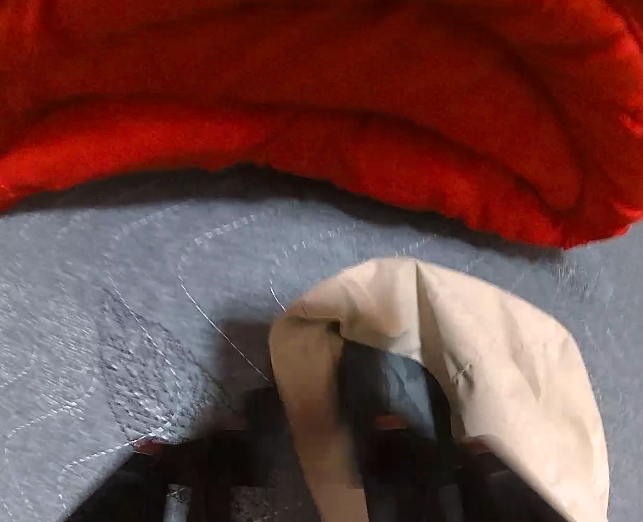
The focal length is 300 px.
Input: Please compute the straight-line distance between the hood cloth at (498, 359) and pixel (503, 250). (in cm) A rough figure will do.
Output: about 12 centimeters
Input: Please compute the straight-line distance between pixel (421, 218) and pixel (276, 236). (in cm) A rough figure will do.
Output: about 10 centimeters
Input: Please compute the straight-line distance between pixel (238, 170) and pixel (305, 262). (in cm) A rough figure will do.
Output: about 8 centimeters
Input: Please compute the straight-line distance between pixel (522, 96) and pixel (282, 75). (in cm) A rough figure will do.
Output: about 9 centimeters
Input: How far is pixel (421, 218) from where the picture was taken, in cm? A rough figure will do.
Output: about 19 centimeters
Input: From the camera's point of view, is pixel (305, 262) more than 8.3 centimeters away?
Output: yes
